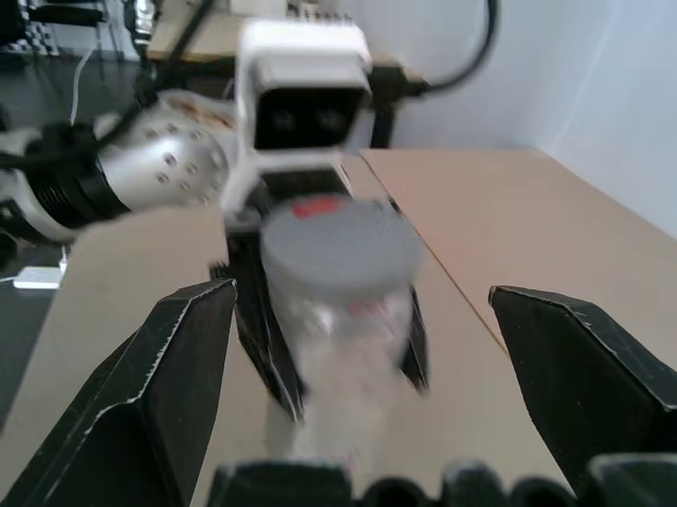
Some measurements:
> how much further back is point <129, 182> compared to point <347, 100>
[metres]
Something like 0.074m.
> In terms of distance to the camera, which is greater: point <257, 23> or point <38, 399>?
Point <38, 399>, it's more distant.
